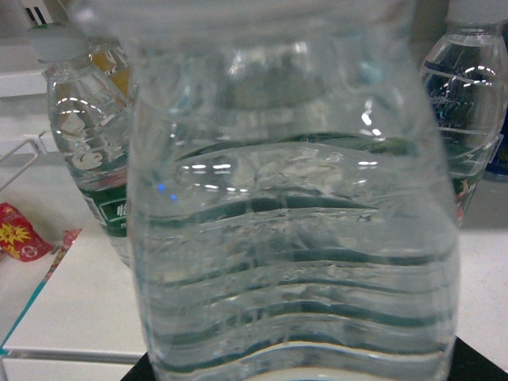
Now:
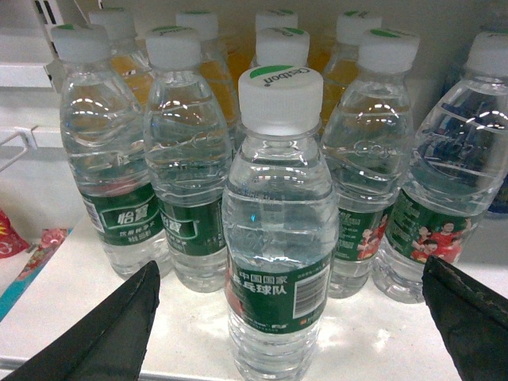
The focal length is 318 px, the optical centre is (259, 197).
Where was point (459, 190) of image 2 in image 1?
[451, 150]
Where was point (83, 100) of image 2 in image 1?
[68, 99]
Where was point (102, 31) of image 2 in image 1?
[76, 27]
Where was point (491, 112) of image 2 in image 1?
[477, 67]
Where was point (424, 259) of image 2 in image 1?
hidden
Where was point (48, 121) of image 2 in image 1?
hidden
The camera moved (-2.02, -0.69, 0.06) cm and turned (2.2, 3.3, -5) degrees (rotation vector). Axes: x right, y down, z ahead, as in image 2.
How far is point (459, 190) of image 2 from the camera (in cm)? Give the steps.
Match in image 1: (451, 150)
Lens distortion: small
Corrected for the turn = (451, 150) rotated by (-2.2, -3.3, 5) degrees = (429, 179)
Disparity in x = 429 − 459 = -30 px
Pixels from centre = 429 − 259 = 170 px
Depth = (focal length × move right − pixels from centre × move ahead) ÷ disparity = (318 × (-2.02) − 170 × 0.06) ÷ (-30) = (-642.36 − 10.2) ÷ (-30) = -652.56 ÷ (-30) = 21.8 cm
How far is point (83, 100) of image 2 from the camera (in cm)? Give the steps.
Match in image 1: (68, 99)
Lens distortion: small
Corrected for the turn = (68, 99) rotated by (-2.2, -3.3, 5) degrees = (54, 92)
Disparity in x = 54 − 83 = -29 px
Pixels from centre = 54 − 259 = -205 px
Depth = (focal length × move right − pixels from centre × move ahead) ÷ disparity = (318 × (-2.02) − (-205) × 0.06) ÷ (-29) = (-642.36 − (-12.3)) ÷ (-29) = -630.06 ÷ (-29) = 21.7 cm
